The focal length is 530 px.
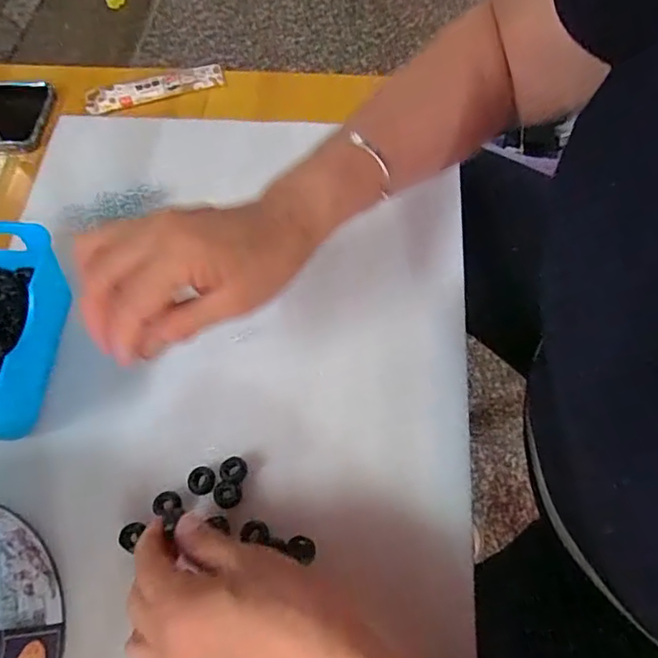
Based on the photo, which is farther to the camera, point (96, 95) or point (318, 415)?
point (96, 95)

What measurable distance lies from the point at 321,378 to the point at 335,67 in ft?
3.575

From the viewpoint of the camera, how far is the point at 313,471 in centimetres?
36.5

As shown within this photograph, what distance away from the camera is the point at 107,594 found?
33.5 cm

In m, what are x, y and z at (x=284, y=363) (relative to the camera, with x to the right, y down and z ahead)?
(-0.032, 0.025, 0.387)

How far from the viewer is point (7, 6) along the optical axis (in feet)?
4.436

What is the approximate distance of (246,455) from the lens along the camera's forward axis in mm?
363

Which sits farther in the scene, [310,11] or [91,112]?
[310,11]

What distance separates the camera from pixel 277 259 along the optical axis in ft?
0.970

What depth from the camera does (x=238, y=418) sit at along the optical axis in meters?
0.373

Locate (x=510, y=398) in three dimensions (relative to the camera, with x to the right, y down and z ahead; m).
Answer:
(0.305, 0.116, 0.896)

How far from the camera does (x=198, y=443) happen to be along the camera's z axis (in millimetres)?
367

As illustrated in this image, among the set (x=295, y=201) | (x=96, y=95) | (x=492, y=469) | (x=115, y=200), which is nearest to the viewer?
(x=295, y=201)

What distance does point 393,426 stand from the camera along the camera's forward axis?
378 millimetres

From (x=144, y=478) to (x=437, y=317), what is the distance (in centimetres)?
23.6

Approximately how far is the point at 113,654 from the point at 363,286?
11.27 inches

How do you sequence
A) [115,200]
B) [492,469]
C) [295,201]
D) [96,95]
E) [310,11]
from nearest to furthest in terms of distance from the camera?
1. [295,201]
2. [115,200]
3. [96,95]
4. [492,469]
5. [310,11]

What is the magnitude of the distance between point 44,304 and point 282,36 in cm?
114.9

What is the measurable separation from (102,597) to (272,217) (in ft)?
0.845

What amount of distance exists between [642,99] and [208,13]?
4.005ft

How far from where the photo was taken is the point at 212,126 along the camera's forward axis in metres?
0.494

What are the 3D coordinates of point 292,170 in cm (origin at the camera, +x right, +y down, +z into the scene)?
(-2.3, -9.9, 33.5)
